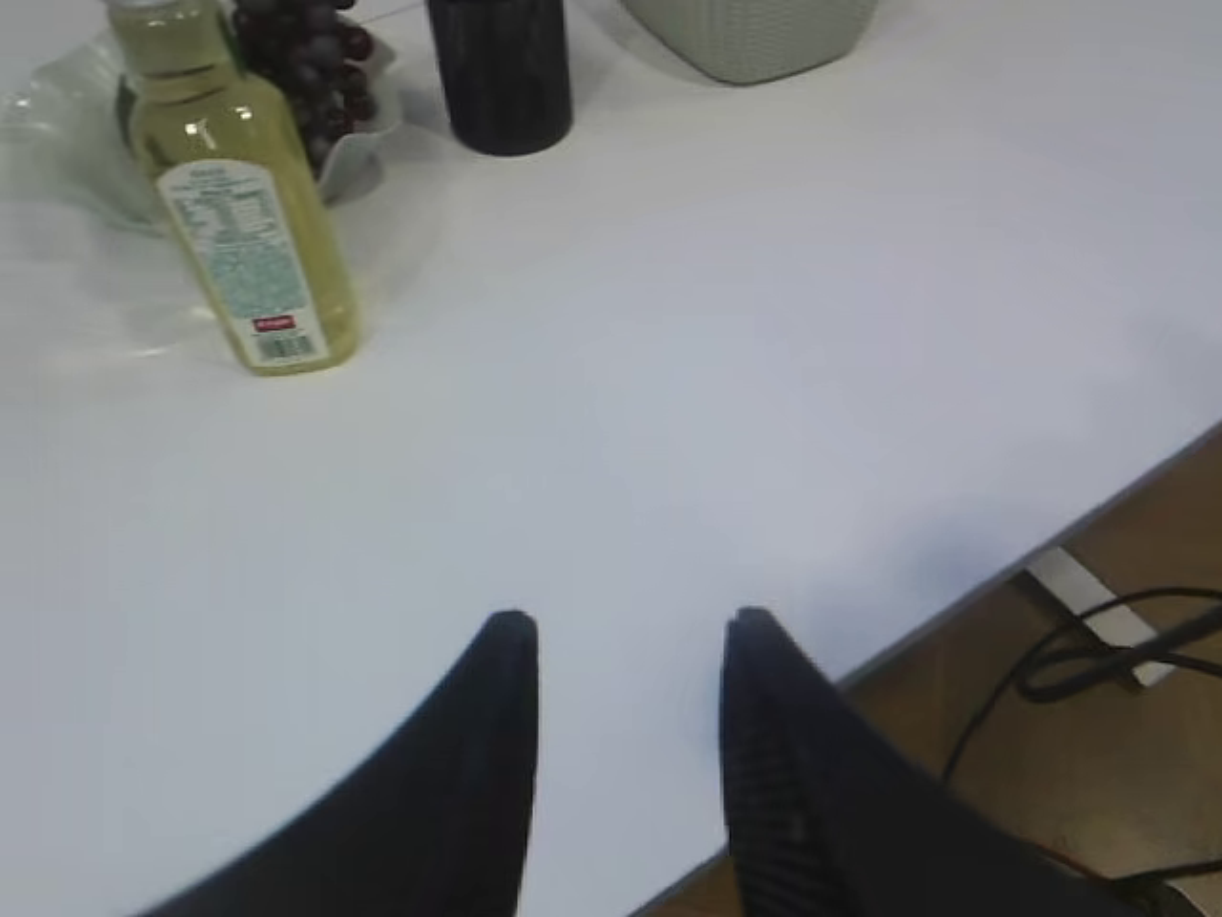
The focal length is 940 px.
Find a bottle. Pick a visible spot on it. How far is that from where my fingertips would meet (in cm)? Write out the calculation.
Where the fingertips would meet: at (629, 673), depth ≈ 12.0 cm
Bottle: at (249, 230), depth ≈ 39.9 cm
Ahead = object depth − fingertip depth = 39.9 − 12.0 = 27.9 cm
Right of the fingertips ≈ -15.6 cm
Down from the fingertips ≈ -11.5 cm
Straight-line distance = √(ahead² + right² + down²) = √(27.9² + (-15.6)² + (-11.5)²) = 34.0 cm
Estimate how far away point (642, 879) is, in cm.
32.4
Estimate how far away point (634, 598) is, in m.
0.390
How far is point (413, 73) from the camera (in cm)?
65.1
